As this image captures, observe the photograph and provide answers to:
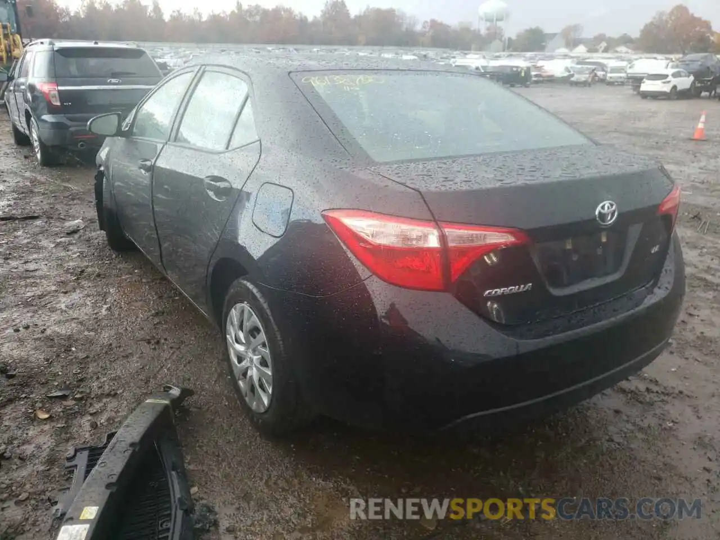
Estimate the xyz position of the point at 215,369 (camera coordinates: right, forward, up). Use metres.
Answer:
(-0.81, 3.37, -0.56)

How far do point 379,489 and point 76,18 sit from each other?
70.4m

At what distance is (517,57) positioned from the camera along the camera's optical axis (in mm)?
65812

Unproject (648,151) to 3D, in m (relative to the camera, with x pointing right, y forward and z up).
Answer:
(5.60, 11.64, 2.31)

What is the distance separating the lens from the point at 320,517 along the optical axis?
232 centimetres

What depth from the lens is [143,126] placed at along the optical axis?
400cm

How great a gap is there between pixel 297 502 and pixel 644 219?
5.76ft

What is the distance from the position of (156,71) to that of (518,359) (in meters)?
8.21

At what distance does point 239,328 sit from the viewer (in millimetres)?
2754

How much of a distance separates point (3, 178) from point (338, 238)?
25.6 feet

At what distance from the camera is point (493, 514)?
236 cm

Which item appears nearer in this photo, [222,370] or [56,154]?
[222,370]

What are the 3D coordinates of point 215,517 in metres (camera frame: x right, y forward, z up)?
(-0.56, 2.32, -0.96)

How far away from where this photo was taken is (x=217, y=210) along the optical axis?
2.76m

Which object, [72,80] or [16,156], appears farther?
[16,156]

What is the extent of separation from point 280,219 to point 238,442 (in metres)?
1.09

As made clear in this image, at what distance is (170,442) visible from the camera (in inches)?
103

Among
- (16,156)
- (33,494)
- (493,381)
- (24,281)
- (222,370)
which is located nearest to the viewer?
(493,381)

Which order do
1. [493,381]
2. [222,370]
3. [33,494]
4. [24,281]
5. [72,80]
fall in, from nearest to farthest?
[493,381] < [33,494] < [222,370] < [24,281] < [72,80]

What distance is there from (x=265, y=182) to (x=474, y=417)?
124 cm

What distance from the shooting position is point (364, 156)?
2342 mm

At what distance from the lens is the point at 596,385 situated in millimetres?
2297

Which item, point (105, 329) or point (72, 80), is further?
point (72, 80)
